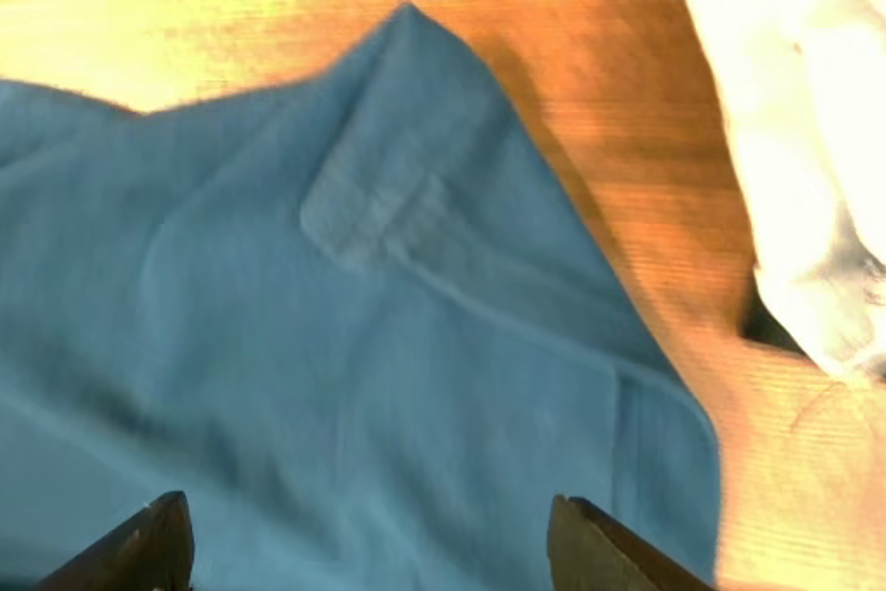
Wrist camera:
compared to the deep-blue garment @ [257, 299], the white garment @ [829, 67] is more to the right in this shot.
Pushing the white garment @ [829, 67] to the deep-blue garment @ [257, 299] moves it, in depth from the camera, farther
the on-screen vertical direction for getting the white garment @ [829, 67] to the deep-blue garment @ [257, 299] is down
